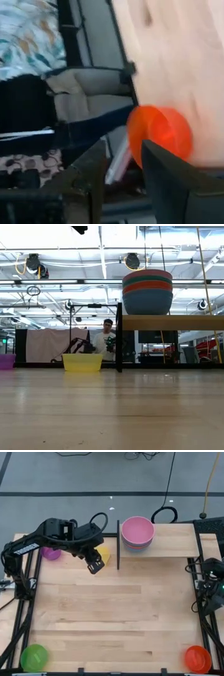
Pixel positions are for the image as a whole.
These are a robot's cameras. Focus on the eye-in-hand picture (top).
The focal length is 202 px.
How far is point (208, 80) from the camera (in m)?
0.282
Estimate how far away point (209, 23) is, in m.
0.267
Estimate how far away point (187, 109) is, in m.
0.321
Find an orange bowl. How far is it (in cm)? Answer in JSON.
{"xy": [159, 135], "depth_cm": 35.6}
